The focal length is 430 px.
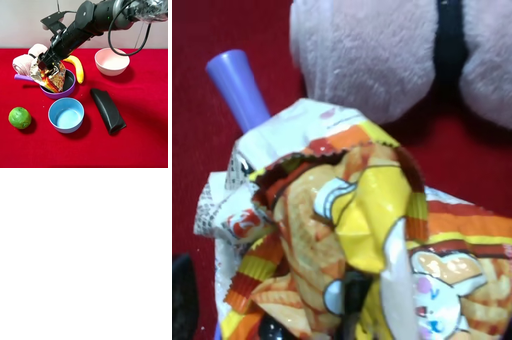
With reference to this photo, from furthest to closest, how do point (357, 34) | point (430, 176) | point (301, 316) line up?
point (430, 176) > point (357, 34) > point (301, 316)

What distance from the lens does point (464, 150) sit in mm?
271

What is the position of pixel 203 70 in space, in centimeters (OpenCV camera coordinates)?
(-9.7, -6.9, 30.1)

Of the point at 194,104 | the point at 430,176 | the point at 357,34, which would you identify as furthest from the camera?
the point at 194,104

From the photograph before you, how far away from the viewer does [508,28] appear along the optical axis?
0.22 meters

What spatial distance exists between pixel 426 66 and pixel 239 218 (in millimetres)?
137

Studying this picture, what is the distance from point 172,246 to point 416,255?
0.542 ft

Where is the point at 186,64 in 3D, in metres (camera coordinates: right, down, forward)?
(-0.109, -0.074, 0.303)

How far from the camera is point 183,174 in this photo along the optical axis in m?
0.27

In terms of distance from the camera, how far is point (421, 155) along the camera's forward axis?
27.2 cm

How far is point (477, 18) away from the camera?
0.22 m

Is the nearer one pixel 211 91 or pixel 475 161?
pixel 475 161

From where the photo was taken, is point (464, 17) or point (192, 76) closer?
point (464, 17)

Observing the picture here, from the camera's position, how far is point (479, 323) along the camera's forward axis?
0.493ft

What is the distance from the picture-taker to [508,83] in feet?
0.77

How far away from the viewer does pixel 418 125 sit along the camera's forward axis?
0.28 metres

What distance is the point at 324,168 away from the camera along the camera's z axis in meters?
0.13

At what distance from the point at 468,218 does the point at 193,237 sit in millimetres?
166

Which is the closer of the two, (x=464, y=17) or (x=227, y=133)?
(x=464, y=17)

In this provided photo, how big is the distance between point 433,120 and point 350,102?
66 millimetres

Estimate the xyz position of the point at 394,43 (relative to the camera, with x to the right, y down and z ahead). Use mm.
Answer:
(27, -66, 223)

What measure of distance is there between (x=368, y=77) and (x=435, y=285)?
0.405 ft

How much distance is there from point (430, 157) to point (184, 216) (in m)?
0.16
